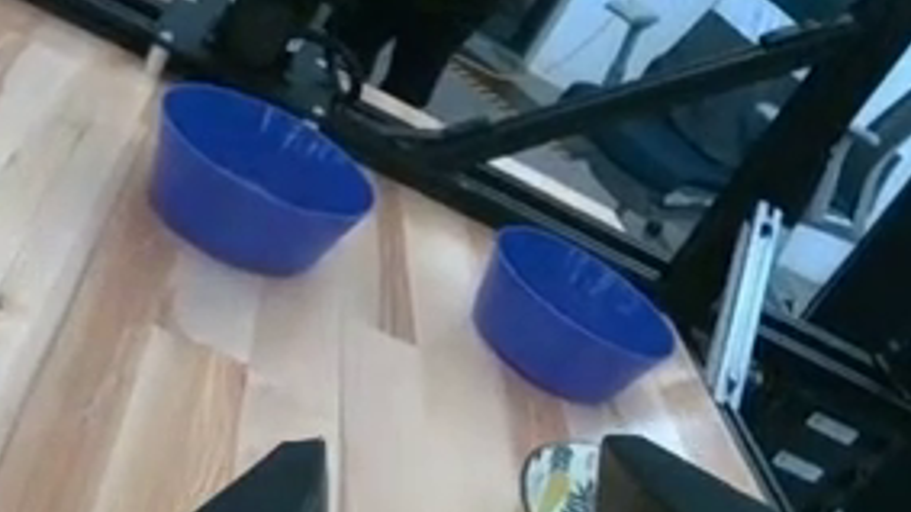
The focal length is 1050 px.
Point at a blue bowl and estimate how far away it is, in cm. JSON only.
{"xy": [265, 201], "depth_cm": 49.0}
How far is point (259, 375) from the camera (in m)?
0.448
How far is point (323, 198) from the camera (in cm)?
57.5
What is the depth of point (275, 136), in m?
0.586
